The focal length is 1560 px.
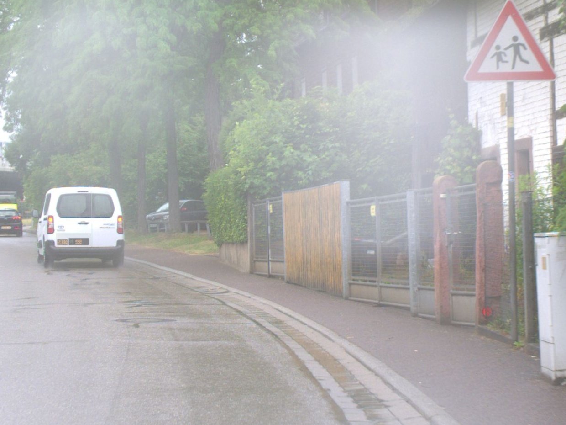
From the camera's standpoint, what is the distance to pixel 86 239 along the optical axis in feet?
111

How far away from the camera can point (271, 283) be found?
86.7 ft

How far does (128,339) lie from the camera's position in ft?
53.5

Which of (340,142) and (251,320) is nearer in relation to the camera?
(251,320)

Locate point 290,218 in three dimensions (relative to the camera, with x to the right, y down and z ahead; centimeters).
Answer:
(14, 10, 2780)

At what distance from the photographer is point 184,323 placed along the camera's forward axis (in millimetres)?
18249

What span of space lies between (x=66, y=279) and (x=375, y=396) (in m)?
17.5

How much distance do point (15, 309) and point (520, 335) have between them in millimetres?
8443

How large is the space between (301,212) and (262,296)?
295 centimetres

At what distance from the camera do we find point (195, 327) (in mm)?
17251

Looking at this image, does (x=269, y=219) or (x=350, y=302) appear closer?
(x=350, y=302)

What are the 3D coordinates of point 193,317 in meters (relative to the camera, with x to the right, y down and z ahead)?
(-1.10, 1.28, 19.19)

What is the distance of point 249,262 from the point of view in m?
32.2

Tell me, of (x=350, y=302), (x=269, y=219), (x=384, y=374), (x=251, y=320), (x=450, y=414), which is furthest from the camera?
(x=269, y=219)

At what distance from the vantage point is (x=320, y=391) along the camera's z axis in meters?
12.1

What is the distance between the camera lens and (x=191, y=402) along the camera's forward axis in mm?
11103

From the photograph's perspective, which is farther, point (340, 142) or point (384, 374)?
point (340, 142)

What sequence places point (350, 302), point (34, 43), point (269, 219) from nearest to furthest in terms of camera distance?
point (350, 302)
point (269, 219)
point (34, 43)

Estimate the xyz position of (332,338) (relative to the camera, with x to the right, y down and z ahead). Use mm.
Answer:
(521, 1325, 16520)

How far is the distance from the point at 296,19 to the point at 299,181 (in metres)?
8.96

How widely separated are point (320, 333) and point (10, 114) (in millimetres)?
55677

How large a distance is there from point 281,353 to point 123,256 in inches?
794

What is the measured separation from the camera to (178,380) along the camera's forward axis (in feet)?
41.7
